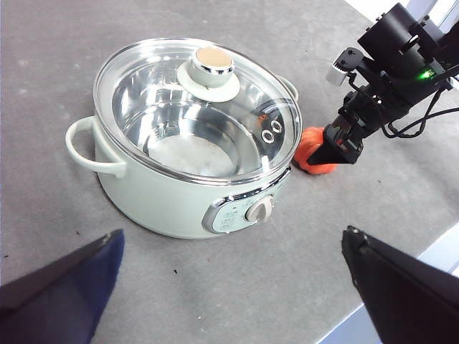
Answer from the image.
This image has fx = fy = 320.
* **the orange pumpkin side relative to gripper (left/right):** right
* **lateral move to align with the pot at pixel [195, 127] (centimetres):** 6.2 left
* **the lid offset from the gripper tips along pointing direction (centimetres):** 38.1
